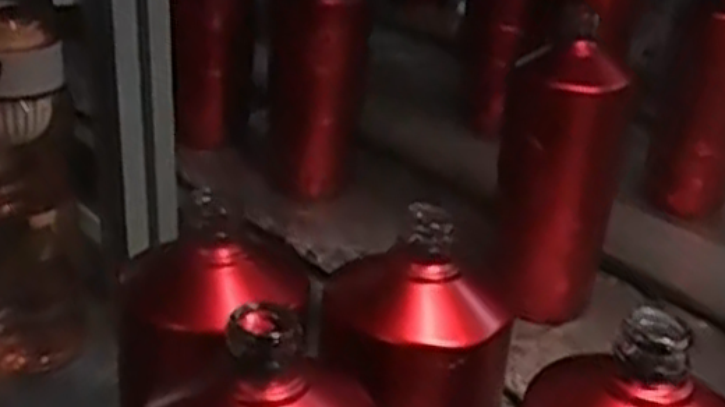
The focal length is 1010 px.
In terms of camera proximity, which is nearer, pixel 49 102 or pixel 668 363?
pixel 668 363

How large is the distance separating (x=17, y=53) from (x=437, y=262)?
337 millimetres

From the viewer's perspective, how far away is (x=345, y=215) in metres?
0.932

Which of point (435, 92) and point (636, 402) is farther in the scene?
point (435, 92)

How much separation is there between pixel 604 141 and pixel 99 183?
0.384 metres

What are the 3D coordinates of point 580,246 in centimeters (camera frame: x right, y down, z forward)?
(15.7, 3.1, 72.4)

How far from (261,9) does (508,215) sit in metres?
0.450

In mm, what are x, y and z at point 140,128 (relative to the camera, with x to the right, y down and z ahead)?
(-158, -53, 718)

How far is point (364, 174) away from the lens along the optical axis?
0.944 meters

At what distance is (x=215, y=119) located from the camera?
1062 millimetres

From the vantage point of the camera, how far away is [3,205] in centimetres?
69.2

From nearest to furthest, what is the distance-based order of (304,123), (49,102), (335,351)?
(335,351)
(49,102)
(304,123)

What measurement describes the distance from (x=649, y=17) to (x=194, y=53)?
53.6 cm

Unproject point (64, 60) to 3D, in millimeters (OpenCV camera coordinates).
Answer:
(-195, -94, 663)

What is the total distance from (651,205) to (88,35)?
527 millimetres

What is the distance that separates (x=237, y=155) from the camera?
3.449 feet

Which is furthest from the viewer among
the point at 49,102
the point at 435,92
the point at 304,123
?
the point at 435,92

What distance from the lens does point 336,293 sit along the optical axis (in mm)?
437

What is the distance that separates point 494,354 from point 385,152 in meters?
0.525

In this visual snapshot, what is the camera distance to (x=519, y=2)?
3.627 feet

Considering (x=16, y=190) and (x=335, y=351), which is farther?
(x=16, y=190)

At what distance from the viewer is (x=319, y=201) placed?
0.919 metres

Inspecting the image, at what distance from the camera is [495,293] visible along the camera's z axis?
711 millimetres
